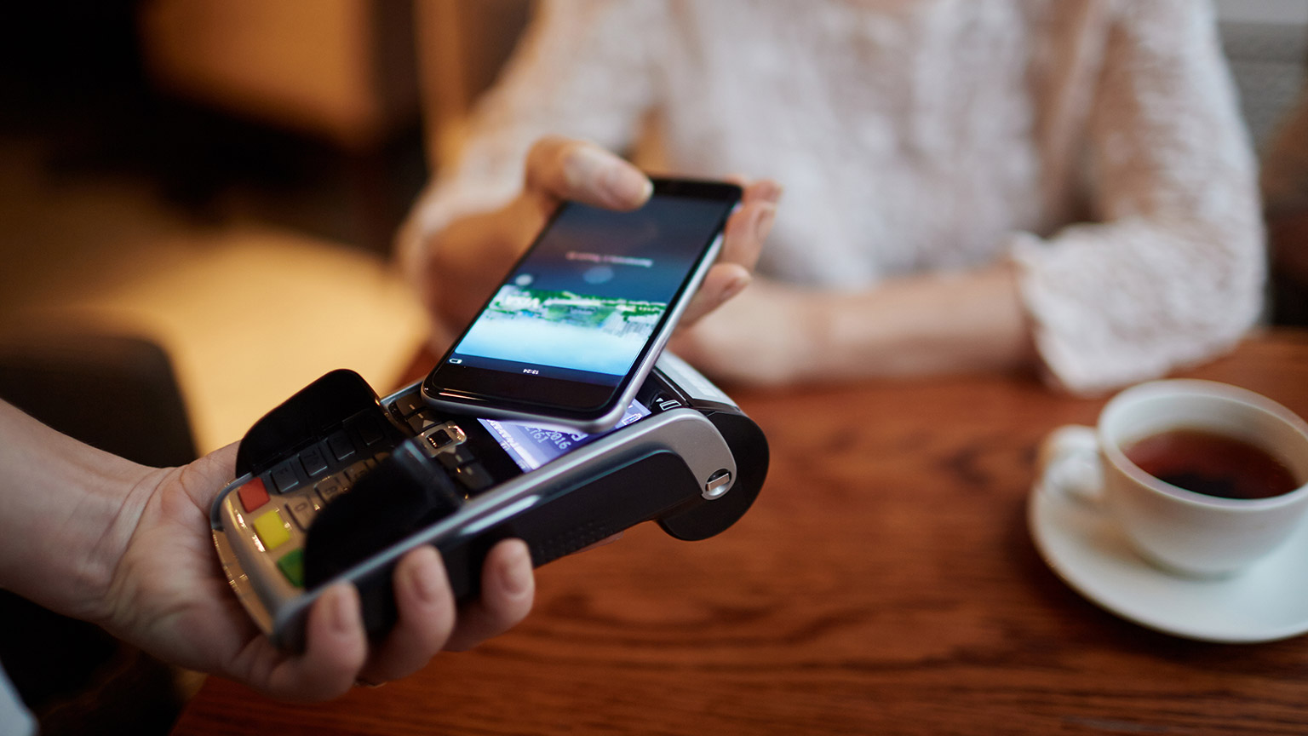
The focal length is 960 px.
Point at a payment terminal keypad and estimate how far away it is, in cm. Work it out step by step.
Location: (339, 473)
Opposite edges: (239, 523), (456, 426)
Span in pixels = √((456 - 239)² + (523 - 426)²) = 238 px
Actual span ≈ 7.4 cm
Depth = focal length × actual span / span in pixels = 960 × 7.4 / 238 = 29.8 cm
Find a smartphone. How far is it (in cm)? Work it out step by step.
Location: (586, 309)
Opposite edges: (456, 411), (738, 186)
Span in pixels = √((738 - 456)² + (411 - 186)²) = 361 px
Actual span ≈ 12.8 cm
Depth = focal length × actual span / span in pixels = 960 × 12.8 / 361 = 34.0 cm
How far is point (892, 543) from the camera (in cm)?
41.6
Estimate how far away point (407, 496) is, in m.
0.278
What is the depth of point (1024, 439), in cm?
48.2
